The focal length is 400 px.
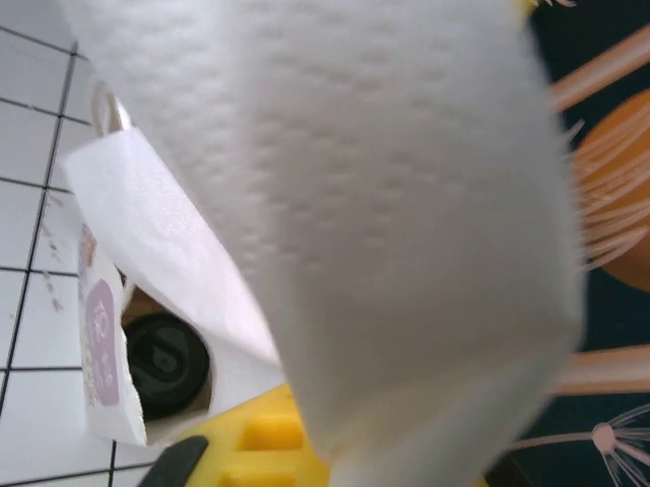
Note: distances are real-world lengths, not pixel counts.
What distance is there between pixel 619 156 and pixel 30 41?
0.73 meters

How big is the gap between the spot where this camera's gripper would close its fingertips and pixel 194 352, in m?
0.30

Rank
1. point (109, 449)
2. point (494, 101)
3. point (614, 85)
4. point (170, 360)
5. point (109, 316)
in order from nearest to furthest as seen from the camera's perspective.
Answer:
point (494, 101)
point (109, 316)
point (170, 360)
point (109, 449)
point (614, 85)

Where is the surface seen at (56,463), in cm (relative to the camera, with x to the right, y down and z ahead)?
(-25.7, 20.6, 38.0)

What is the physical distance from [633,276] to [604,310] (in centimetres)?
4.8

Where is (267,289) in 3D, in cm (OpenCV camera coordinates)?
(-0.8, 0.6, 5.5)

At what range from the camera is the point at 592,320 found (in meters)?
0.46

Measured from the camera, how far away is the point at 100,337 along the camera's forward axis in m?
0.24

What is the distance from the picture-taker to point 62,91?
497mm

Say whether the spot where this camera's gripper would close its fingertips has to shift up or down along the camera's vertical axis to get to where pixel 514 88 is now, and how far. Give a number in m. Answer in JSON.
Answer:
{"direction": "up", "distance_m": 0.055}

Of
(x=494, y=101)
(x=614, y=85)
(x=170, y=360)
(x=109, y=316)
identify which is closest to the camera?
(x=494, y=101)

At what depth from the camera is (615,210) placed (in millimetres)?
456

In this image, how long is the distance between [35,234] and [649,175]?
2.213 feet

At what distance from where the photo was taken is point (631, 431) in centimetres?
41.5

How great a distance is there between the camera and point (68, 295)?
0.43 metres

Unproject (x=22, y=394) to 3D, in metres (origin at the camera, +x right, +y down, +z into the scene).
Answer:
(-0.291, 0.141, 0.383)

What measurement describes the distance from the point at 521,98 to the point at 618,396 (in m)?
0.51

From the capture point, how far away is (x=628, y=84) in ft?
1.53

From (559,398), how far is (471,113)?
537 millimetres

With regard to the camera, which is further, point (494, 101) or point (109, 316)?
point (109, 316)

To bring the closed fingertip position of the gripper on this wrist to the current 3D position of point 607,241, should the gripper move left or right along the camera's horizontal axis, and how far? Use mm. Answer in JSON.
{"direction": "right", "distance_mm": 325}

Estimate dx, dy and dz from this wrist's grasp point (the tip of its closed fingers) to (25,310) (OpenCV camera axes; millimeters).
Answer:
(-307, 30, 312)

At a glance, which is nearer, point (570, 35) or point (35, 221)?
point (35, 221)

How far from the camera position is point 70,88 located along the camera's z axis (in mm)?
505

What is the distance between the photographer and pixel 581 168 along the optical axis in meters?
0.49

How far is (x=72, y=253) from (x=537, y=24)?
69.0cm
